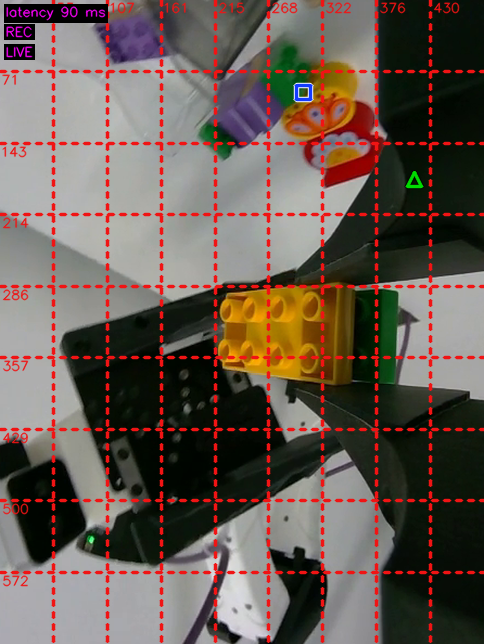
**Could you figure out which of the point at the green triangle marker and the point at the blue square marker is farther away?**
the point at the blue square marker

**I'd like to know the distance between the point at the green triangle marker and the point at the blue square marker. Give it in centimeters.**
about 32.2 cm

